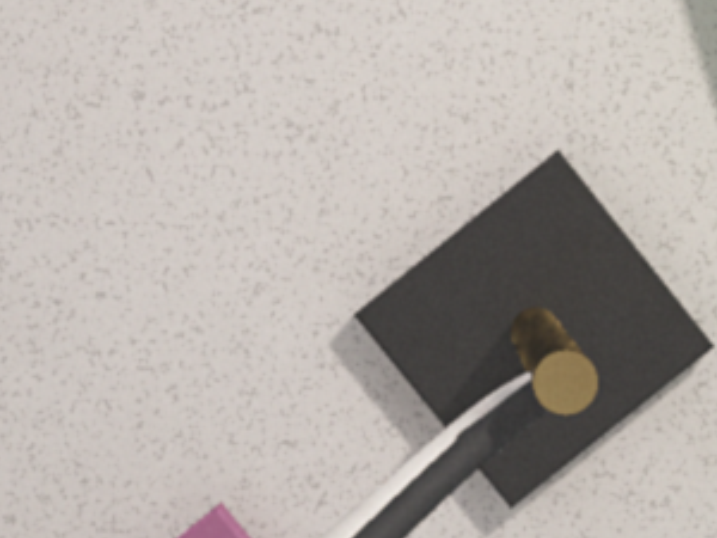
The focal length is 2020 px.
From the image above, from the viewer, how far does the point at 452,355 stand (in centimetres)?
86.6

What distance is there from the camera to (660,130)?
2.864ft

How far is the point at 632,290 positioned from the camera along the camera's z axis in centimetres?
86.2

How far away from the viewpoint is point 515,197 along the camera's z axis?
86.2 centimetres

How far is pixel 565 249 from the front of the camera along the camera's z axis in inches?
33.94

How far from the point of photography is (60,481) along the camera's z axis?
2.922ft

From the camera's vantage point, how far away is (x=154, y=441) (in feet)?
2.914

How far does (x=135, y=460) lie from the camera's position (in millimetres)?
889

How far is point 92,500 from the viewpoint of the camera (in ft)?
2.922
